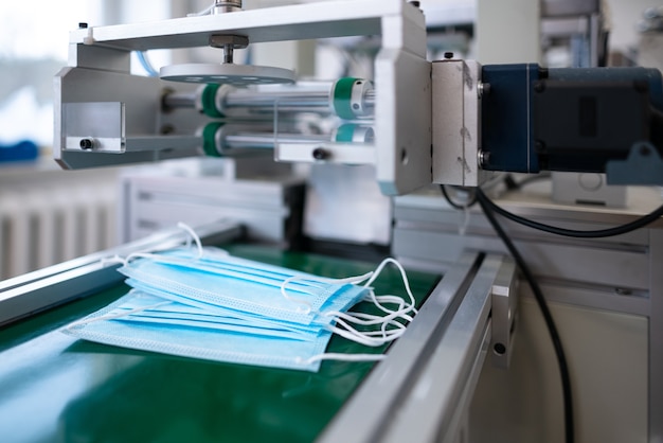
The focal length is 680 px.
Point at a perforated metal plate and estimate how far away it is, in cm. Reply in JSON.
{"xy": [227, 74], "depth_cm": 45.1}
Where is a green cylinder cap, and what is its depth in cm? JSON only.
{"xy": [344, 98], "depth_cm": 47.5}
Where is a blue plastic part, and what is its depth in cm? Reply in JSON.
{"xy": [519, 109], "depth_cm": 42.3}
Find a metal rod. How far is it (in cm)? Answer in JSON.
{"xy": [269, 100], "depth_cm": 54.5}
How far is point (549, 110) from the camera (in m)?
0.402
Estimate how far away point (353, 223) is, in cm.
68.9
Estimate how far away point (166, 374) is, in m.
0.408
